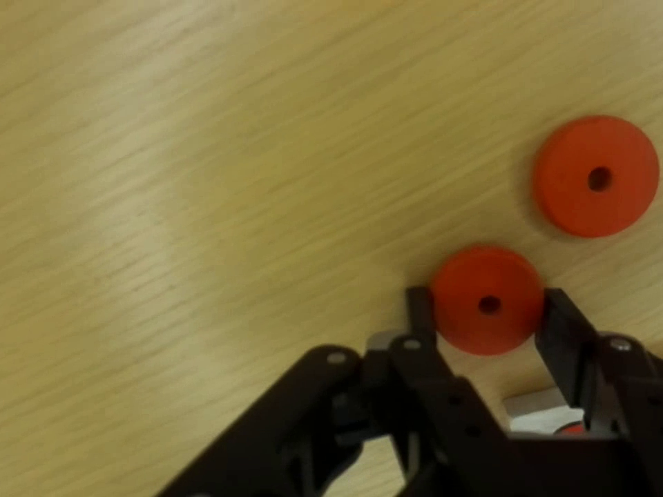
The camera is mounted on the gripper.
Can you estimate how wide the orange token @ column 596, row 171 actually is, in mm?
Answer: About 37 mm across.
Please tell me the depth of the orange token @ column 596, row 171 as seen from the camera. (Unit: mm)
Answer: Its depth is about 154 mm.
